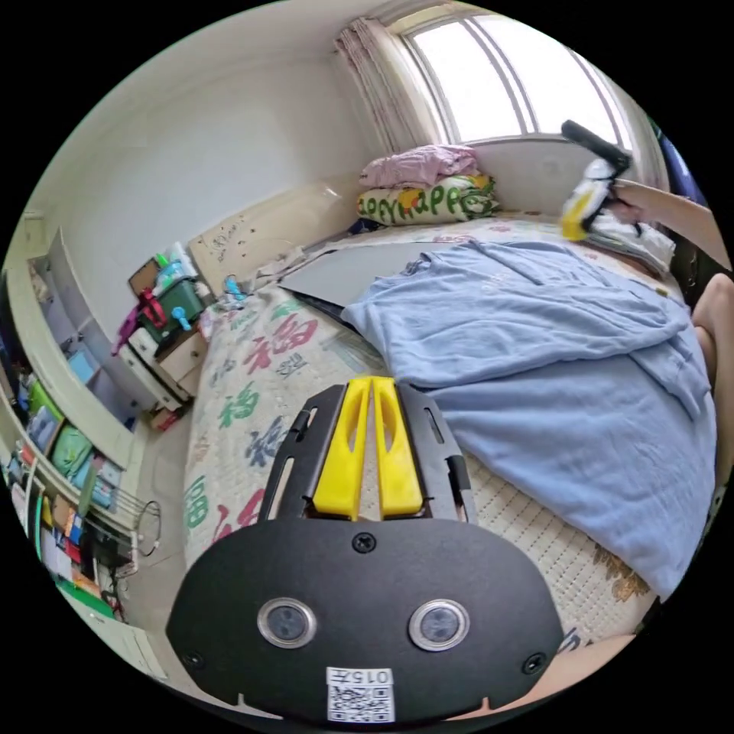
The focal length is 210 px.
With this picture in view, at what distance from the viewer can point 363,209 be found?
153.4 centimetres

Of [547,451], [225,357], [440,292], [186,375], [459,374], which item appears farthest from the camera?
[186,375]

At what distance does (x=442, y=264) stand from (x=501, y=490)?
0.531m

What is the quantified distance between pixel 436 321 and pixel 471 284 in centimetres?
15.5

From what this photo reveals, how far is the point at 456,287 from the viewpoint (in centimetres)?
41.8

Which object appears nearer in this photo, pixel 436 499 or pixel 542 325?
pixel 436 499

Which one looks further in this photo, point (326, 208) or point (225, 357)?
point (326, 208)

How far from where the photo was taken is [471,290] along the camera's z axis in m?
0.388

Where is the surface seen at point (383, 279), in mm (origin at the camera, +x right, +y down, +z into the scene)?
(30, -252, 536)

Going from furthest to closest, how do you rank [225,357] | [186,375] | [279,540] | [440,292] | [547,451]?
1. [186,375]
2. [225,357]
3. [440,292]
4. [547,451]
5. [279,540]

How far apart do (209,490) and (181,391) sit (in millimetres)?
1718

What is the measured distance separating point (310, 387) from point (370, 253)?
30.93 inches

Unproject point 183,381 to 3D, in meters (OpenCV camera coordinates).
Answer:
(-1.514, 0.060, 1.318)

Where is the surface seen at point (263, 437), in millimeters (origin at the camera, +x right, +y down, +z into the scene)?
(-185, 108, 328)

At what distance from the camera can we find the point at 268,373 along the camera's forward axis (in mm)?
469

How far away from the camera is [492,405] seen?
222mm

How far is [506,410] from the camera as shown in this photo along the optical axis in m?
0.215

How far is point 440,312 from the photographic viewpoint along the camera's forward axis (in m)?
0.366

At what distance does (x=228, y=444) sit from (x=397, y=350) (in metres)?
0.363

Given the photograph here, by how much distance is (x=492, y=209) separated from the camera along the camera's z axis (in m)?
1.171

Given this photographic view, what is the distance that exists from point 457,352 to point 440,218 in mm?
1403

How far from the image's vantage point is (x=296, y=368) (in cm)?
43.4

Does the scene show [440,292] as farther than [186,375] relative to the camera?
No
